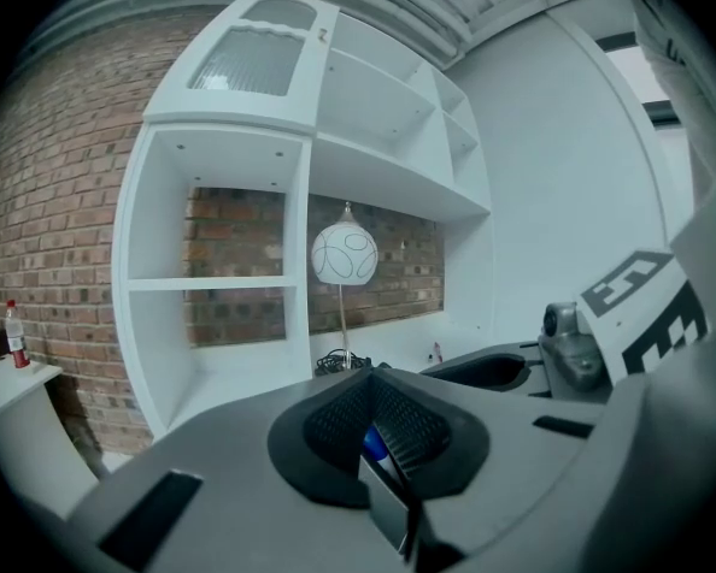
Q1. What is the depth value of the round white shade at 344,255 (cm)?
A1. It's 30.6cm away.

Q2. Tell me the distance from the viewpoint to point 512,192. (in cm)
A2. That's 50.4cm.

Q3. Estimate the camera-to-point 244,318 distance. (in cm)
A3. The camera is 49.7cm from point 244,318.

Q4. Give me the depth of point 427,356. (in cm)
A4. Roughly 53.0cm.

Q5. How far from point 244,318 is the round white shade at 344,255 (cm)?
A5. Straight line: 39.7cm.

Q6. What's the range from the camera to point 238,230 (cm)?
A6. Depth: 47.1cm.

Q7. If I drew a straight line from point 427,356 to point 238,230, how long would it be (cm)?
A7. The distance is about 68.6cm.

